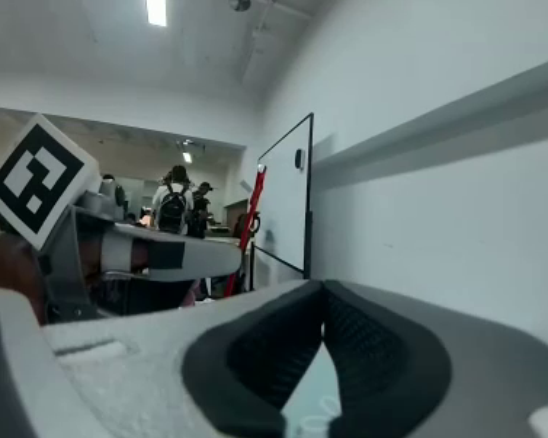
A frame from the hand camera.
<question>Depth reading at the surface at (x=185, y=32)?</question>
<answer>83.2 in</answer>
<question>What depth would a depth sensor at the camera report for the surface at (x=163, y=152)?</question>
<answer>197.6 in</answer>
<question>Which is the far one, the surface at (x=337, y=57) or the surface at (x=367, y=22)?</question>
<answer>the surface at (x=337, y=57)</answer>
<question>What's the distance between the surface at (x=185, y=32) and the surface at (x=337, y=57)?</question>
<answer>86.6 in</answer>
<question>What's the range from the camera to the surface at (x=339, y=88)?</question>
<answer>44.4 in</answer>
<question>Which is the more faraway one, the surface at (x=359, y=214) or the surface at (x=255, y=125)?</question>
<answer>the surface at (x=255, y=125)</answer>
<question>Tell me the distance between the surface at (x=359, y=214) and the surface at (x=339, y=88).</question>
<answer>30.8 in</answer>
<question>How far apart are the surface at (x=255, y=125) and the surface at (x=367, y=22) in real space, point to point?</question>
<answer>94.4 in</answer>
